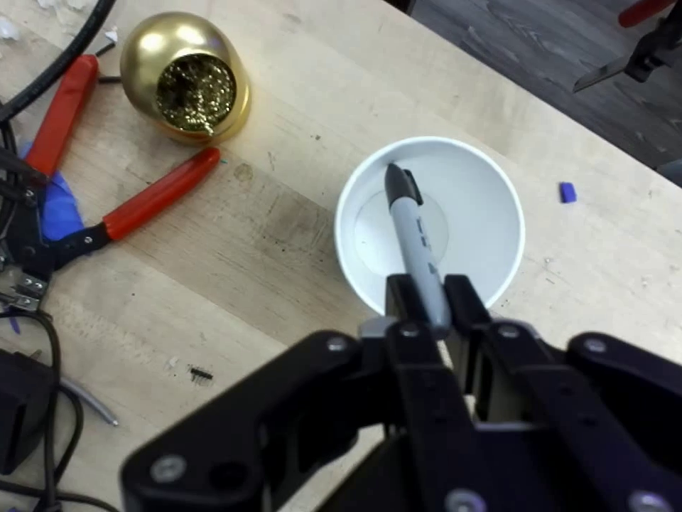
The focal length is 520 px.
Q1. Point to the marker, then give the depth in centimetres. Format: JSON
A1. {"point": [418, 241], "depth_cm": 17.8}

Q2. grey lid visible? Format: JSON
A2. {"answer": false}

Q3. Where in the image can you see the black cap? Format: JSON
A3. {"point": [401, 183]}

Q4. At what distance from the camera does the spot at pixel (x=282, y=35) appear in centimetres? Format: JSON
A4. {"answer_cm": 34.0}

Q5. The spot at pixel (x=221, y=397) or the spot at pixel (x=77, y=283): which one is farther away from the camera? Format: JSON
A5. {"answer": "spot at pixel (x=77, y=283)"}

